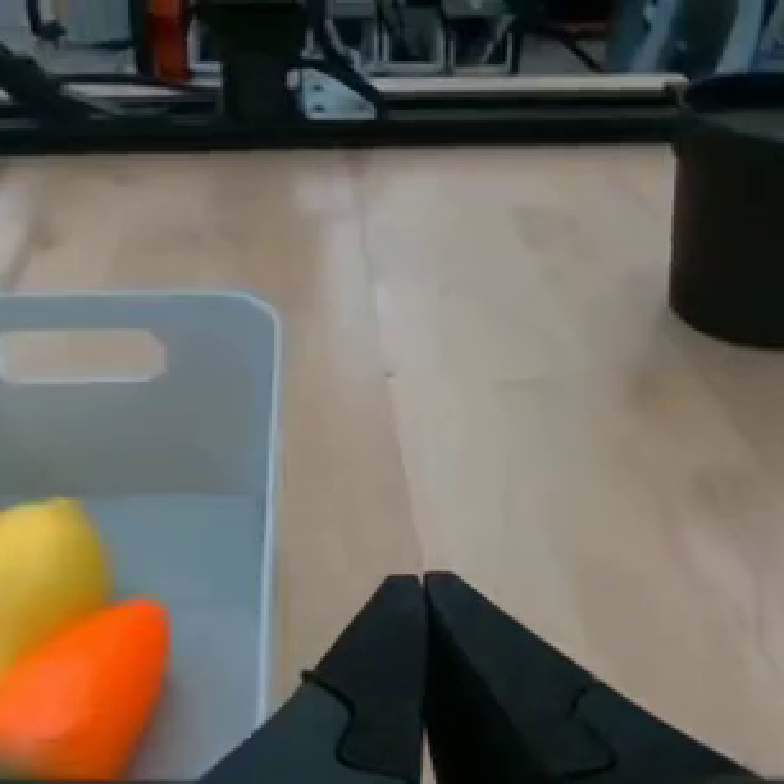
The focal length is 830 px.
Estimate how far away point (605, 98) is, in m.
0.66
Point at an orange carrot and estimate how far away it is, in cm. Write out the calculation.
Location: (57, 728)
Endpoints: (14, 668), (153, 714)
Apparent span = √((153 - 14)² + (714 - 668)²) = 146 px
Real span ≈ 3.7 cm
Depth = focal length × real span / apparent span = 830 × 3.7 / 146 = 21.0 cm
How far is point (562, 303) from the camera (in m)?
0.43
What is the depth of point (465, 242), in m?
0.49
